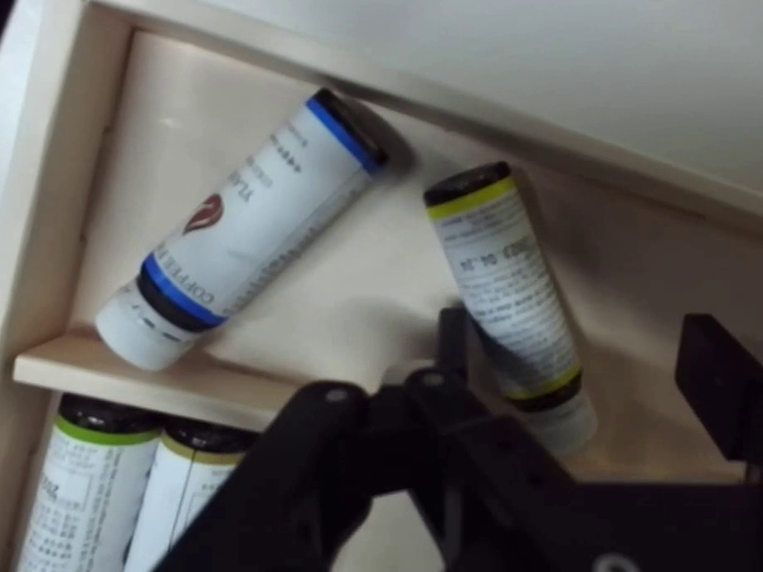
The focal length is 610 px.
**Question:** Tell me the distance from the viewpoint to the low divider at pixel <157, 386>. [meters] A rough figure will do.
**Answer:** 0.14 meters

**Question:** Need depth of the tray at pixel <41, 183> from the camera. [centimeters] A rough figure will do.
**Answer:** 13 centimeters

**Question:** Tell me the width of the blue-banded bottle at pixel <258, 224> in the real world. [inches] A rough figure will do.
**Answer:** 1 inch

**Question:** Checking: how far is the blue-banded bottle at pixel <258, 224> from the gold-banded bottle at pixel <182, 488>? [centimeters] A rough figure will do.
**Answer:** 7 centimeters

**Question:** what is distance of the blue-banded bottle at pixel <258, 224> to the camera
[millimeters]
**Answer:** 138 millimeters

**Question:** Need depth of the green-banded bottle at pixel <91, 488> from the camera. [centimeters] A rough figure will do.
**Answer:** 14 centimeters

